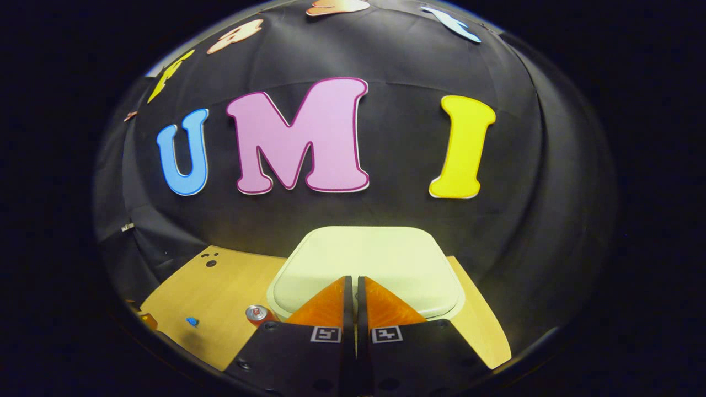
Operator: Which has the larger depth value, the can at pixel (257, 314) or the point at (212, 210)?
Robot: the point at (212, 210)
Operator: Which has the larger depth value, the point at (246, 295) or the point at (456, 296)?
Robot: the point at (246, 295)
Operator: Which has the larger depth value, the point at (208, 182) or the point at (449, 125)?
Robot: the point at (208, 182)
Operator: Which has the larger depth value, the point at (266, 137) or the point at (336, 209)?
Robot: the point at (336, 209)
